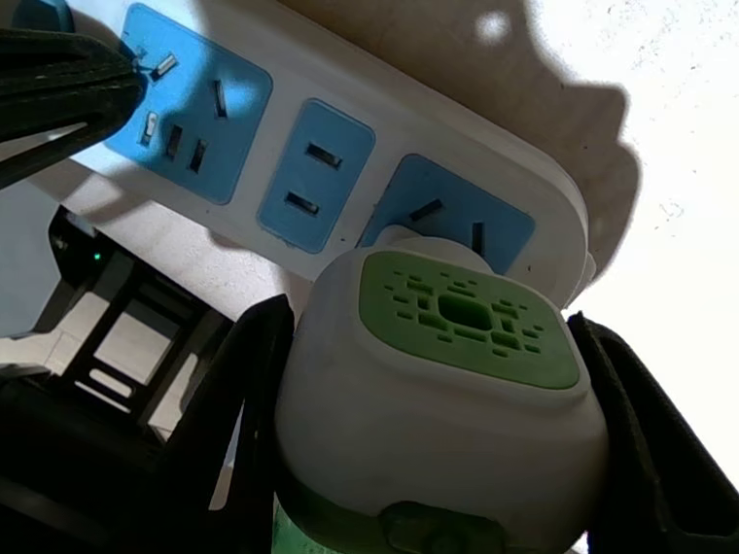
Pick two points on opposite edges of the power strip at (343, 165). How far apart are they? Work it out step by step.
Real span ≈ 12.9 cm
Edges: (138, 64), (583, 285)
Span in pixels = √((583 − 138)² + (285 − 64)²) = 497 px
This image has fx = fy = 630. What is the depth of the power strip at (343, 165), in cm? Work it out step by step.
Distance from the camera = focal length × real span ÷ span in pixels = 630 × 12.9 ÷ 497 = 16.4 cm
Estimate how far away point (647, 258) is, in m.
0.20
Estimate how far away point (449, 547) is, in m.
0.08
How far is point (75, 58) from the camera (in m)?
0.14
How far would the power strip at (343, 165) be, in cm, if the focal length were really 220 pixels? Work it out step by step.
Distance from the camera = focal length × real span ÷ span in pixels = 220 × 12.9 ÷ 497 = 5.7 cm
